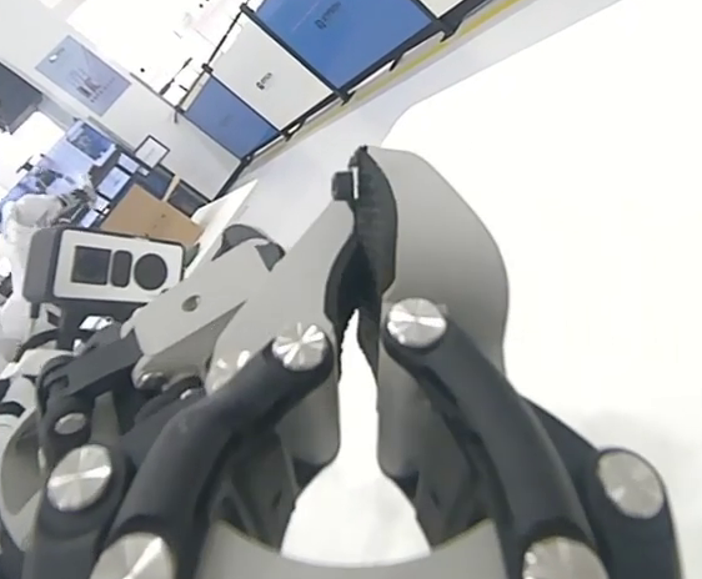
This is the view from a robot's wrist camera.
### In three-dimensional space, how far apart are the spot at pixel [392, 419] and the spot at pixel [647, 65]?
Approximately 39.4 cm.

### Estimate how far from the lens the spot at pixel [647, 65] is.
Approximately 37.4 cm.

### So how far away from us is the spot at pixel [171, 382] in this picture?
Approximately 18.0 cm.

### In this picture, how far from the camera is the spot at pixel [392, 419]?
Approximately 9.2 cm.

